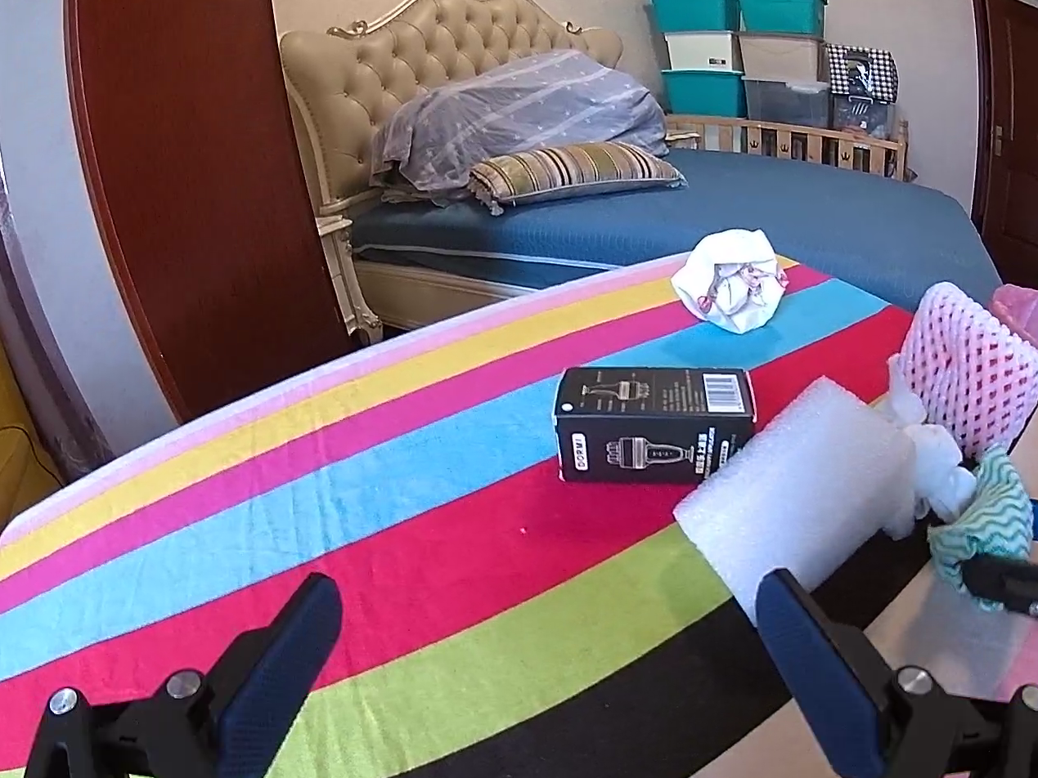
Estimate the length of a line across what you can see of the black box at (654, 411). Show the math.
Actual span ≈ 5.1 cm
Edges: (653, 482), (655, 368)
Apparent span = sqrt((655 - 653)^2 + (482 - 368)^2) = 114 px
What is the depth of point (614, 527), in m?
0.208
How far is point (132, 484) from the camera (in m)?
0.272
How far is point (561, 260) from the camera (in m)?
1.121
